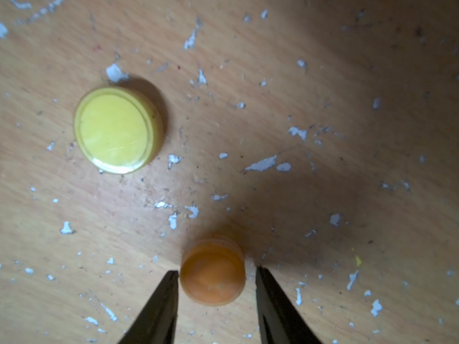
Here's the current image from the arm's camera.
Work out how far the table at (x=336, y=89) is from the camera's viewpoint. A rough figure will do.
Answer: 8 centimeters.
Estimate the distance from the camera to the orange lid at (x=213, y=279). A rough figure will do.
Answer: 9 centimeters.
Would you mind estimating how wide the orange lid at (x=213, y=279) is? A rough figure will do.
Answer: 3 centimeters.
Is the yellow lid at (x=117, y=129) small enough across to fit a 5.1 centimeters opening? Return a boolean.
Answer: True
